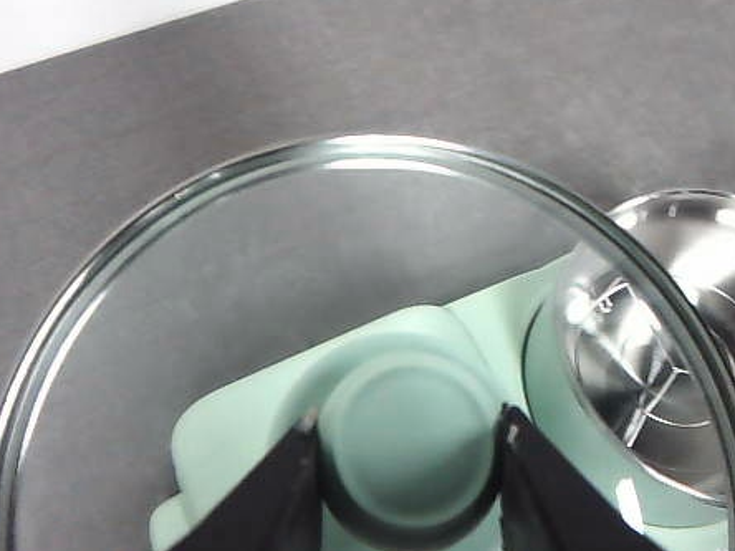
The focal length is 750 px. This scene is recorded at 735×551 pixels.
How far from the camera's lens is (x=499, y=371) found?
419 mm

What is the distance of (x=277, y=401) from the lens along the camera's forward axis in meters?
0.383

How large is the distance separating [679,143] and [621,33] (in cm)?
10.8

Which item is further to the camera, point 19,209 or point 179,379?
point 19,209

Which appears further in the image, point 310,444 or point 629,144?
point 629,144

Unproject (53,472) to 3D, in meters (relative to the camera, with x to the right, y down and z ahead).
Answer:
(-0.181, 0.114, 0.453)

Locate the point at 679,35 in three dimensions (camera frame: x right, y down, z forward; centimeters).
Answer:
(25.4, -19.6, 59.7)

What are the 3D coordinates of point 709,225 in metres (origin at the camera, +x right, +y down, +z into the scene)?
(0.177, -0.026, 0.381)

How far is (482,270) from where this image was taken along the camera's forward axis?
51.1 centimetres

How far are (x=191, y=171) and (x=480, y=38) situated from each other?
0.249 metres

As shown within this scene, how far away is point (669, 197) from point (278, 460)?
316 millimetres

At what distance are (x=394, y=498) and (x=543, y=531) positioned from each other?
2.9 centimetres

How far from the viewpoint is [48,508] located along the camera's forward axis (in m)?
0.445

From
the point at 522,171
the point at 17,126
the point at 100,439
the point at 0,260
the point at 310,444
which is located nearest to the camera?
the point at 310,444

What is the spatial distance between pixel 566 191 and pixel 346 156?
51mm

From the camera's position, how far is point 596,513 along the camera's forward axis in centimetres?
8.6

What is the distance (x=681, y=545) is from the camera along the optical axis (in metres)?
0.389

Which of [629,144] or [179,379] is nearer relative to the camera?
[179,379]

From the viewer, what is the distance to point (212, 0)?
59.2 cm

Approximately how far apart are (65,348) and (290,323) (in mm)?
334

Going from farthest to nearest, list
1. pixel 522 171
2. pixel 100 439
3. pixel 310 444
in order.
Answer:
1. pixel 100 439
2. pixel 522 171
3. pixel 310 444

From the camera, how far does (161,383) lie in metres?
0.475

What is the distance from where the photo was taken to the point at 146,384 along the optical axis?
47.5 centimetres
